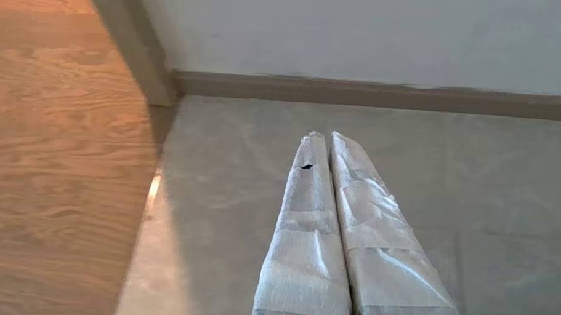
The Euclidean distance from the surface at (x=39, y=215) to the surface at (x=481, y=157) measures 0.915 metres.
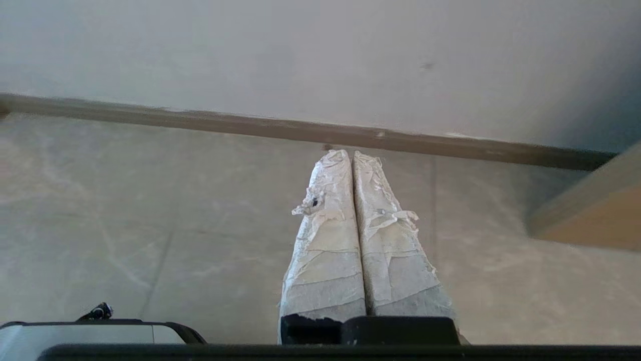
The Euclidean distance from the surface at (x=21, y=59) to the surface at (x=566, y=201) measures 1.219 metres.
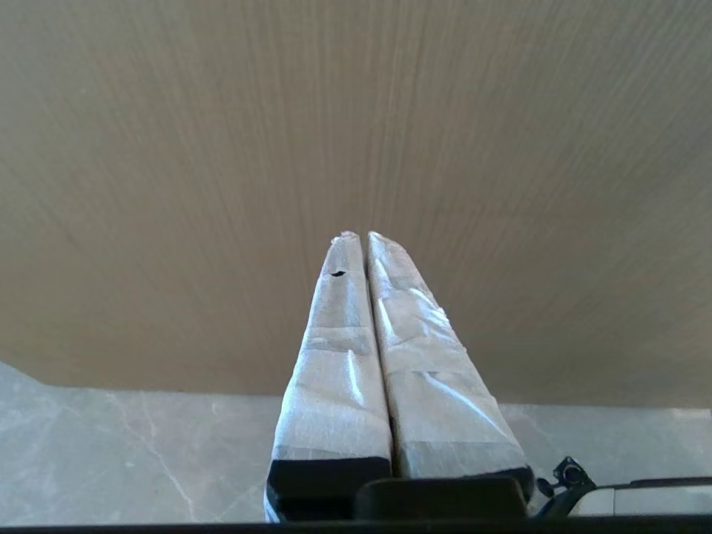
The Euclidean distance from the surface at (x=68, y=269) to the surface at (x=360, y=107) measures 0.289 metres.
